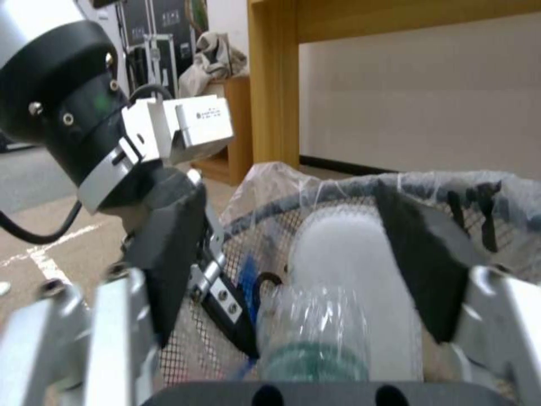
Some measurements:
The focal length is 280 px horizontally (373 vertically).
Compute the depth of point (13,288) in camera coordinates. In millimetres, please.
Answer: roughly 885 mm
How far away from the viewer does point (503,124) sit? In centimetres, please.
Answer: roughly 117.8 cm
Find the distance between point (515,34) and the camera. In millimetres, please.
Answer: roughly 1112 mm
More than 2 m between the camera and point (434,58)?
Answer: nope
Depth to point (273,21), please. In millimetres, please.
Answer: roughly 1407 mm
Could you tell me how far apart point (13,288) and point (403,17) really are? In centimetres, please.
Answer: roughly 170.2 cm
